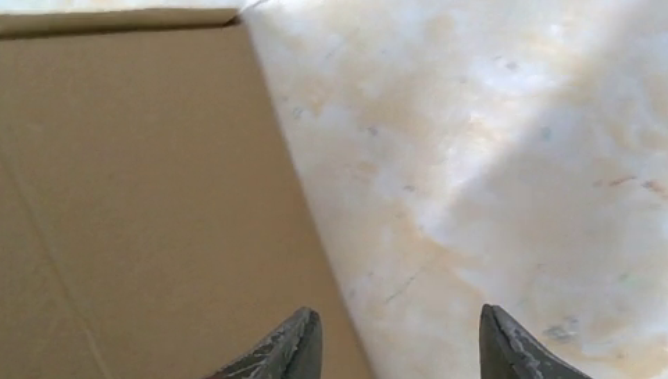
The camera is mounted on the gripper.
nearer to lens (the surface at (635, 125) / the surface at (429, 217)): the surface at (635, 125)
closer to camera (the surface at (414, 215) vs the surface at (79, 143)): the surface at (79, 143)
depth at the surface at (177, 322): 159mm
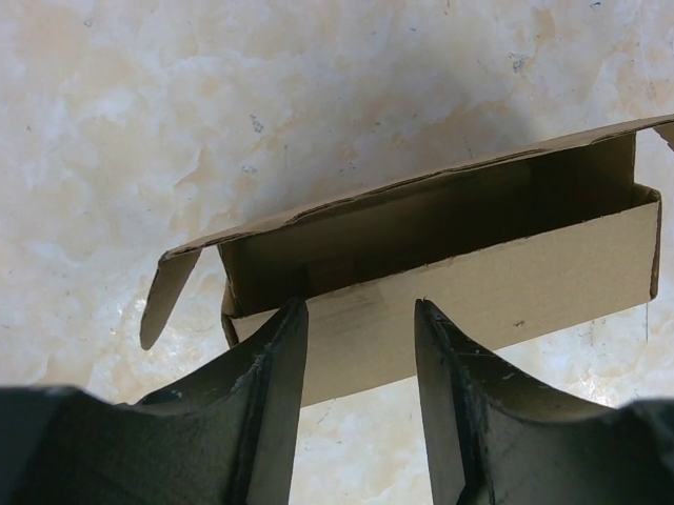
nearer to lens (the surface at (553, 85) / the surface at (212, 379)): the surface at (212, 379)
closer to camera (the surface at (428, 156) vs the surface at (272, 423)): the surface at (272, 423)
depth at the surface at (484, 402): 70mm
